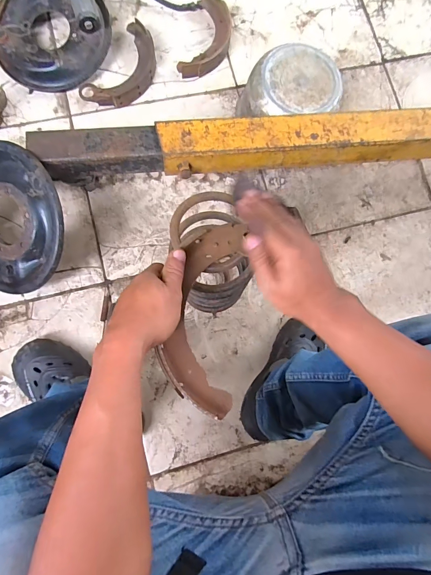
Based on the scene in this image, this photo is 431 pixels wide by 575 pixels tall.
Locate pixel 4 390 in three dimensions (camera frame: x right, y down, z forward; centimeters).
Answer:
(-42.6, 20.8, 64.4)

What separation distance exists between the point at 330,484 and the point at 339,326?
164 mm

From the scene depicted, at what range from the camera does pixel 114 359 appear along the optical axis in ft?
0.922

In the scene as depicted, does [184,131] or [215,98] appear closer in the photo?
[184,131]

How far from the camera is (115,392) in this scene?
26.7 centimetres

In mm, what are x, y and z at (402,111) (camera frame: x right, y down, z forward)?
(365, -343, 640)

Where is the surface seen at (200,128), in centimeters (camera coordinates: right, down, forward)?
(-2.8, -28.9, 58.9)

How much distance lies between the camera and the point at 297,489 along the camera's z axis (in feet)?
1.145

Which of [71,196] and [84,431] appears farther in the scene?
[71,196]

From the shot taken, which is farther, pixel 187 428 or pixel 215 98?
pixel 215 98

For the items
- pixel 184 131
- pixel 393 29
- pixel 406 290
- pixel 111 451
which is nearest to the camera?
pixel 111 451

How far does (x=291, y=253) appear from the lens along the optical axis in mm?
330

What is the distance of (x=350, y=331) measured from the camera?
0.327 metres

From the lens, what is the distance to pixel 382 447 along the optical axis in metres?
0.334

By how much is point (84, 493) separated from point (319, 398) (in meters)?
0.363

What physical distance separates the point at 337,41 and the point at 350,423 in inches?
36.25

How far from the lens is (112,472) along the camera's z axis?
243mm

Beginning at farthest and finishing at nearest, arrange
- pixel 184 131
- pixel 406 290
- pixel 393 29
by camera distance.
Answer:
pixel 393 29
pixel 406 290
pixel 184 131

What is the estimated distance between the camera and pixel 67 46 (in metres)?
0.732

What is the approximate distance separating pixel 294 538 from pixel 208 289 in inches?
11.50

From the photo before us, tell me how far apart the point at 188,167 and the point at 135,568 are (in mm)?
566

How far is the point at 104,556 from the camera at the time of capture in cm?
21.7

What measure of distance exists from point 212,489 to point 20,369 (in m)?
0.443
